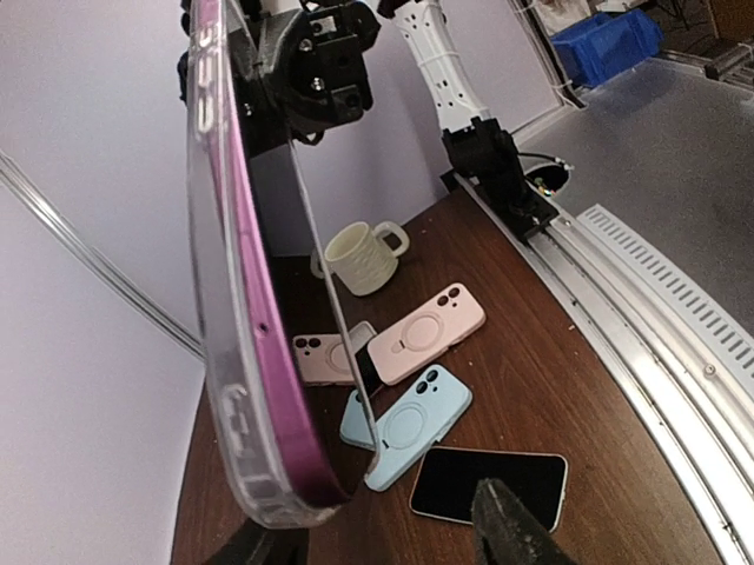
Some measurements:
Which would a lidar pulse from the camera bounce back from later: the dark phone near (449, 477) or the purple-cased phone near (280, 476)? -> The dark phone.
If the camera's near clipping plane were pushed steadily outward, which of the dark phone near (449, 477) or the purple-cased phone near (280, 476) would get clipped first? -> The purple-cased phone.
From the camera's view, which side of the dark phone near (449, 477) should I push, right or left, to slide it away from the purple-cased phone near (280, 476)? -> Left.
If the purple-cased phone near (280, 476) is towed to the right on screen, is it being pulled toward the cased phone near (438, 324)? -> Yes.
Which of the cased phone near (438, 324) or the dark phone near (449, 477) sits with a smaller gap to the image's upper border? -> The cased phone.
